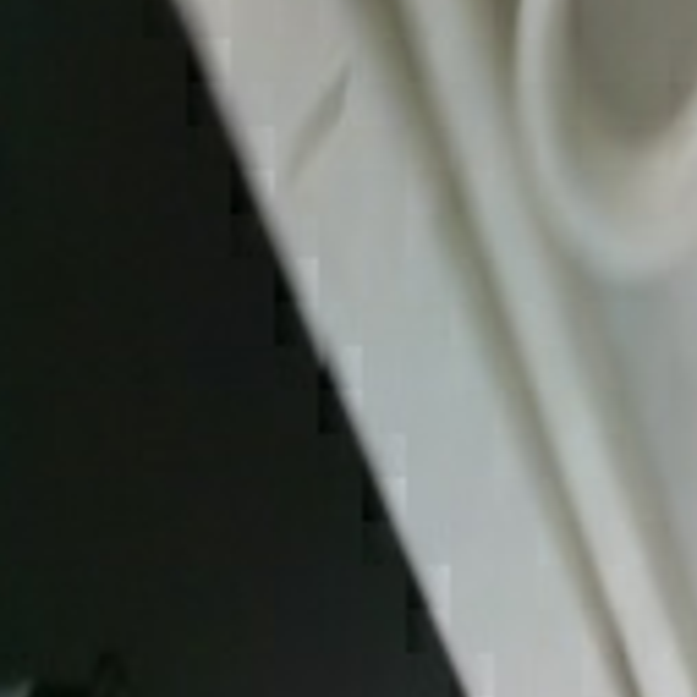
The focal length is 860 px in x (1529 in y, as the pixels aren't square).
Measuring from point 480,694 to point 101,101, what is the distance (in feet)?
0.298

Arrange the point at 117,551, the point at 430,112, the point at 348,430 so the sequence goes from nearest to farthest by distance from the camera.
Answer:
the point at 430,112
the point at 348,430
the point at 117,551

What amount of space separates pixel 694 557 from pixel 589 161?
5.2cm

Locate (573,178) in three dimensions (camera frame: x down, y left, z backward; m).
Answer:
(-0.013, -0.030, -0.115)

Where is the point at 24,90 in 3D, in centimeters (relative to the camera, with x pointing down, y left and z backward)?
(-2.7, 5.9, -16.9)

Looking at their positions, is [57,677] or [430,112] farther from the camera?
[57,677]

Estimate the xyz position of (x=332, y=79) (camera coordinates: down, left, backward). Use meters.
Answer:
(-0.021, 0.002, -0.122)

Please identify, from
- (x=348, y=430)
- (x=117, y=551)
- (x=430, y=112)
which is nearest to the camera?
(x=430, y=112)

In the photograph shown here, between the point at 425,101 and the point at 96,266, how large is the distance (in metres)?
0.077

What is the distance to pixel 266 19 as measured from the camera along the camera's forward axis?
123mm

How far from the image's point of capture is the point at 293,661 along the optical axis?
0.583 ft

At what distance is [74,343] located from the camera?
177 mm

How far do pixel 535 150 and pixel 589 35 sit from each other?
0.026m

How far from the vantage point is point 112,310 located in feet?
0.568

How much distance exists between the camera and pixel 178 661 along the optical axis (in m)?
0.186

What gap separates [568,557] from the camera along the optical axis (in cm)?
12.7

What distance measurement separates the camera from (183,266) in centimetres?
16.7

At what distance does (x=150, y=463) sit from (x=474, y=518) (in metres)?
0.075

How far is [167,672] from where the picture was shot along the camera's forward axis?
0.187 m

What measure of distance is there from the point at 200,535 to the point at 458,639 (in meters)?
0.064

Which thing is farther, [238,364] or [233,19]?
[238,364]

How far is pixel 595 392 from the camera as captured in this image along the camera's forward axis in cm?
12.7

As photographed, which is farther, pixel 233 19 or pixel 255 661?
pixel 255 661
